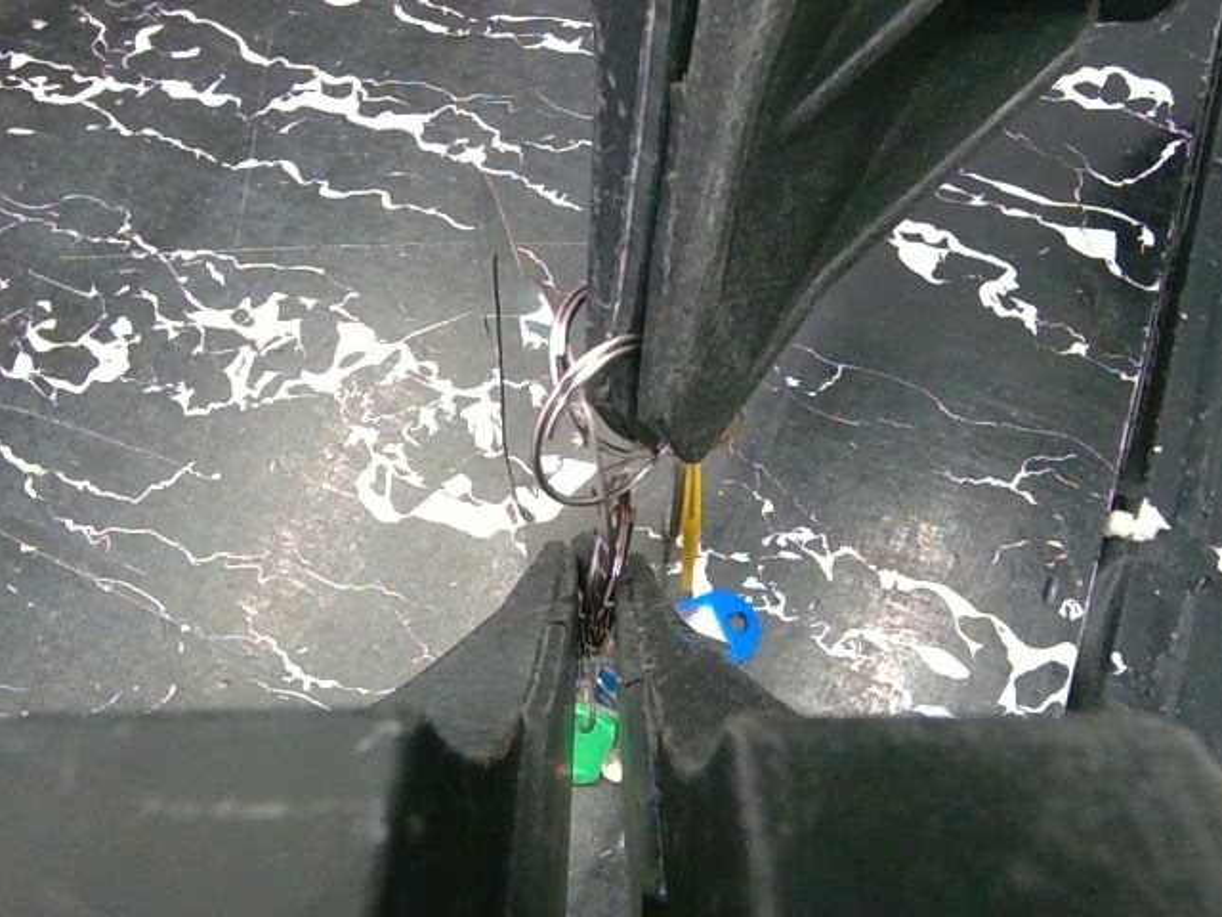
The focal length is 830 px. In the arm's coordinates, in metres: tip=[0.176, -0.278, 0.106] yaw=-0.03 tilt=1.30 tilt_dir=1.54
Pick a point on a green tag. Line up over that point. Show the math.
Green tag: pixel (592, 740)
Where the gripper would land: (596, 564)
Offset right in the picture ≈ -0.001 m
Offset up in the picture ≈ -0.021 m
Picture right, in the arm's axes = (cos(yaw), sin(yaw)) = (cos(-0.03), sin(-0.03)) = (1.000, -0.030)
Picture up, in the arm's axes = (-sin(yaw), cos(yaw)) = (0.030, 1.000)
Move = offset right × picture right + offset up × picture up = -0.001 × (1.000, -0.030) + (-0.021) × (0.030, 1.000) = (-0.002, -0.021) m
Target = tip + move = (0.176, -0.278) + (-0.002, -0.021) = (0.174, -0.299) m
Length of the move = √((-0.002)² + (-0.021)²) = 0.021 m
Lined up already (within 0.02 m)? 0.021 ≥ 0.02, so no
